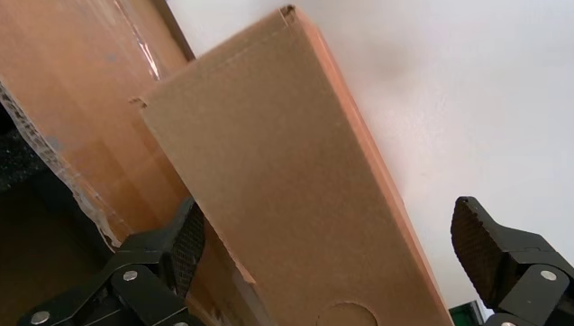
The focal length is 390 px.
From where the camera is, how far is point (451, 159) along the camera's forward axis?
36.5 centimetres

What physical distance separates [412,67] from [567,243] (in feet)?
0.856

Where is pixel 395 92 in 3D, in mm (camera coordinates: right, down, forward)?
(94, -61, 342)

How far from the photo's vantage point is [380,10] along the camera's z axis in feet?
1.038

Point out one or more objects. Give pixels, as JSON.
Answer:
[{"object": "small box", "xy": [293, 191]}]

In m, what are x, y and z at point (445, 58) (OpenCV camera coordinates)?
(0.133, -0.087, 0.329)

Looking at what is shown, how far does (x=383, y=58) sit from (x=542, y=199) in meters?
0.217

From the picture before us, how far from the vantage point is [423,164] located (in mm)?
368

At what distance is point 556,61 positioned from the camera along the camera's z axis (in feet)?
1.069

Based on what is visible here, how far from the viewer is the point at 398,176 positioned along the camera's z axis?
0.374 m

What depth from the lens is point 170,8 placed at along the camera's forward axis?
323mm

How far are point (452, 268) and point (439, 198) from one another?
9.3 centimetres

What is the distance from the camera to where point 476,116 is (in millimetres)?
347

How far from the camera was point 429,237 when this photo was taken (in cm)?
40.2

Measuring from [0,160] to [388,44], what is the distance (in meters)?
0.337
